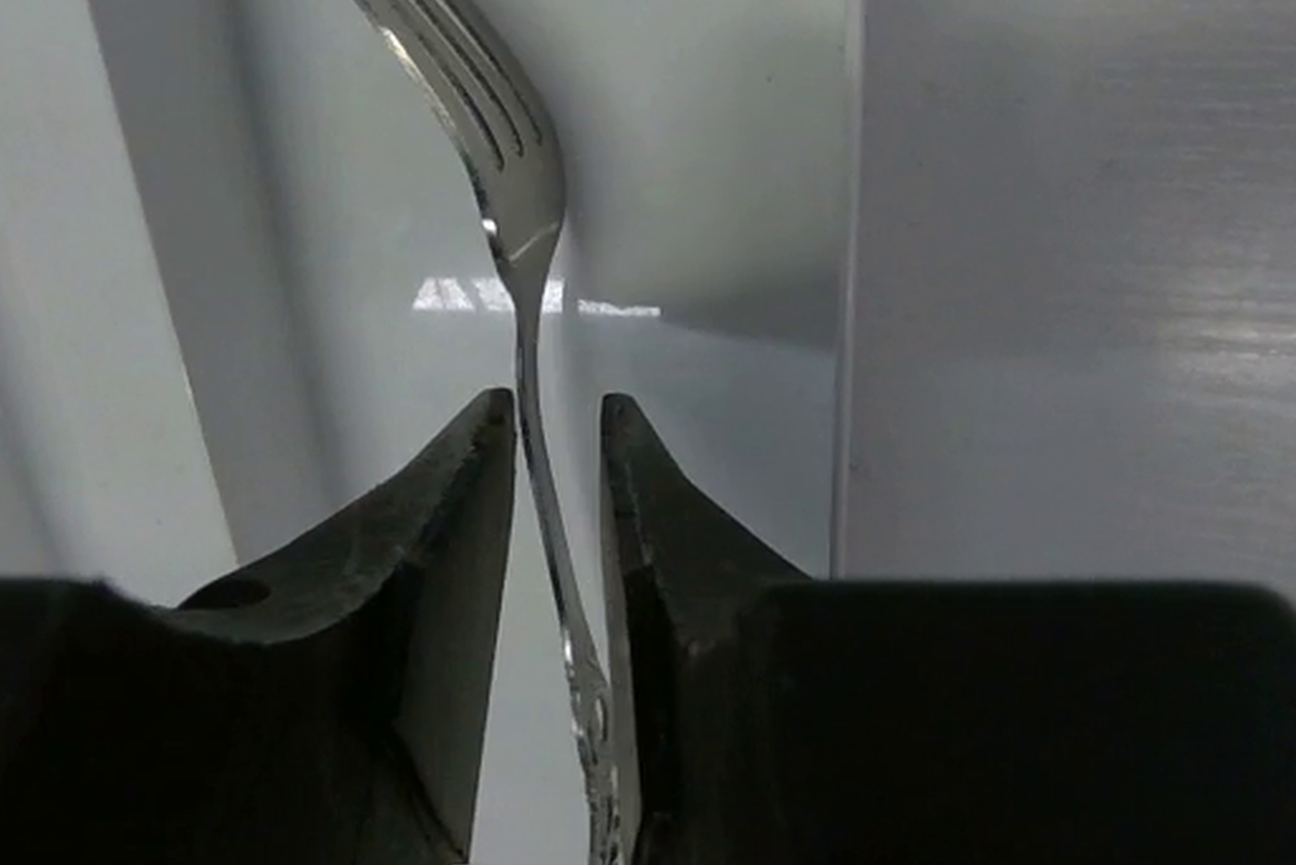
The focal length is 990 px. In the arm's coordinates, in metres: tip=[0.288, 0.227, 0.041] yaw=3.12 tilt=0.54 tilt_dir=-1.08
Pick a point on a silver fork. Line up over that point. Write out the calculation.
Silver fork: at (482, 97)
Going straight down, the gripper lands at: (599, 348)
Gap right in the image: about -0.017 m
Gap up in the image: about 0.044 m
Image right, in the arm's axes = (cos(yaw), sin(yaw)) = (cos(3.12), sin(3.12)) = (-1.000, 0.022)
Image up, in the arm's axes = (-sin(yaw), cos(yaw)) = (-0.022, -1.000)
Move = gap right * image right + gap up * image up = -0.017 * (-1.000, 0.022) + 0.044 * (-0.022, -1.000) = (0.016, -0.044) m
Goal = tip + move = (0.288, 0.227) + (0.016, -0.044) = (0.304, 0.183) m
Length of the move = sqrt(0.016^2 + (-0.044)^2) = 0.047 m
Lined up already (within 0.02 m)? 0.047 >= 0.02, so no
